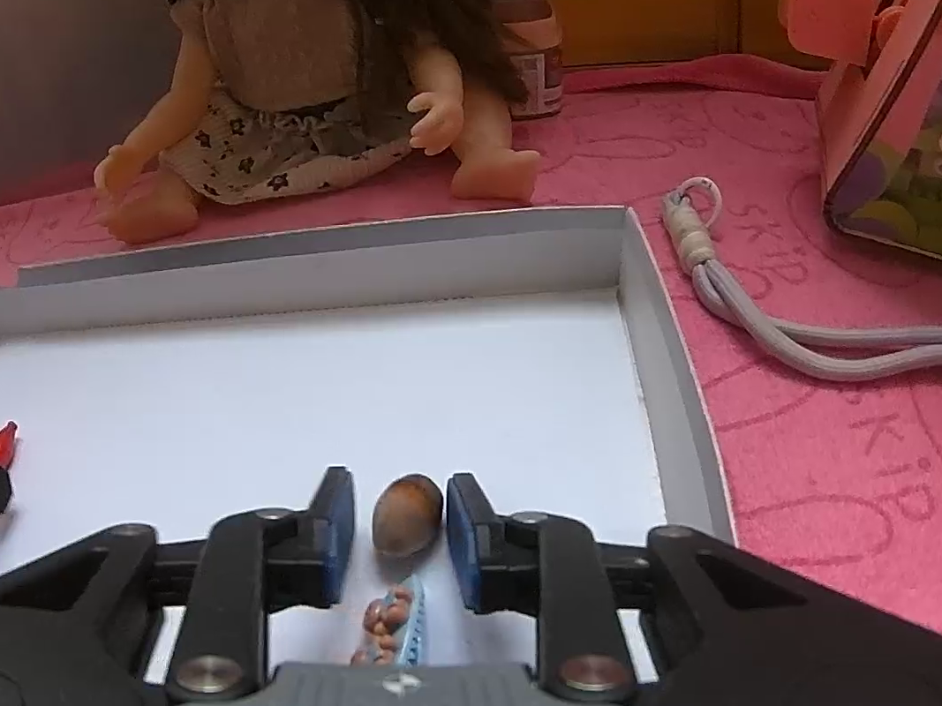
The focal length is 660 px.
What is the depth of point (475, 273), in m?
0.23
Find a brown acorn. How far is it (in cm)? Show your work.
Position in the image: (409, 506)
Endpoints: (407, 476), (407, 556)
Size in the image = 556 - 476 = 80 px
True size: about 2.1 cm
Distance from the camera = focal length * true size / size in the image = 660 * 2.1 / 80 = 17.3 cm
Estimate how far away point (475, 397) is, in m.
0.20
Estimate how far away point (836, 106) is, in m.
0.23
